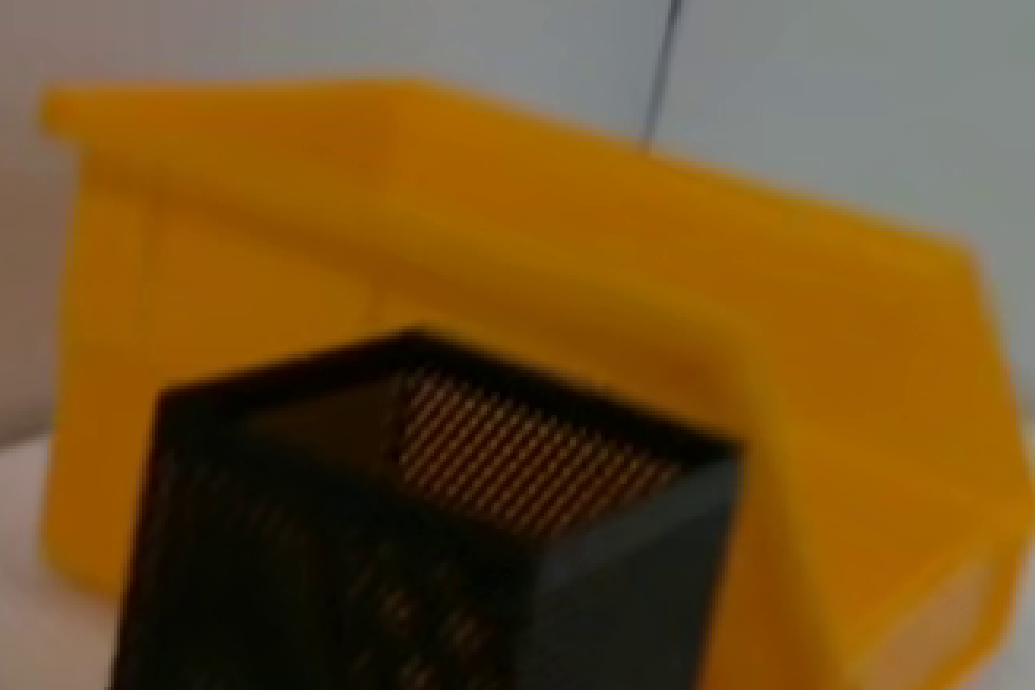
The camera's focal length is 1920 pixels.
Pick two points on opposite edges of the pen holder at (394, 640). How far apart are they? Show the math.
True size ~ 9.4 cm
Edge pixels: (124, 589), (699, 684)
Apparent size = sqrt((699 - 124)**2 + (684 - 589)**2) = 583 px
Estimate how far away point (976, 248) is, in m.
0.795
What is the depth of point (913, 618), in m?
0.400
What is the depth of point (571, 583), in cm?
27.5
